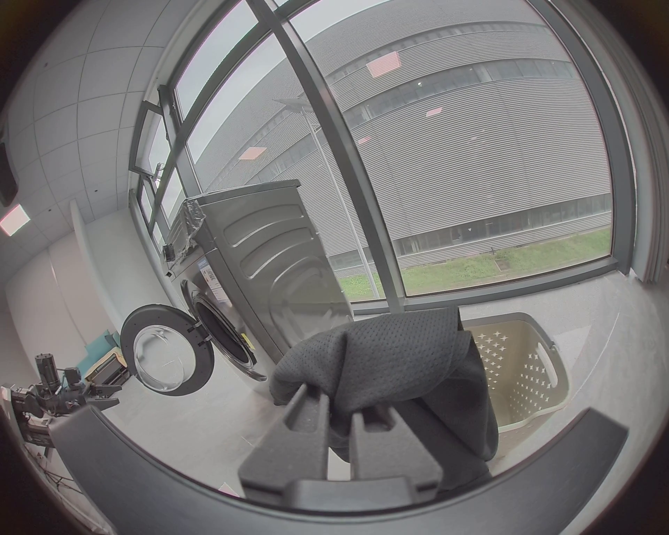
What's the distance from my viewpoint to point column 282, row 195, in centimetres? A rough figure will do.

53 centimetres from the camera.

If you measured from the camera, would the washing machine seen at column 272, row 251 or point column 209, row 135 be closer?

The washing machine seen at column 272, row 251, I think.

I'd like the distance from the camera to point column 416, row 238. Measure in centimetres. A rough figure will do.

About 91 centimetres from the camera.

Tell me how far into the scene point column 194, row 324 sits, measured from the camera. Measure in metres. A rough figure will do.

Roughly 0.63 metres.

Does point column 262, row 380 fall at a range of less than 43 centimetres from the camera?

No

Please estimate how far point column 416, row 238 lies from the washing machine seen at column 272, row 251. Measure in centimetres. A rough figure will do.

About 75 centimetres.

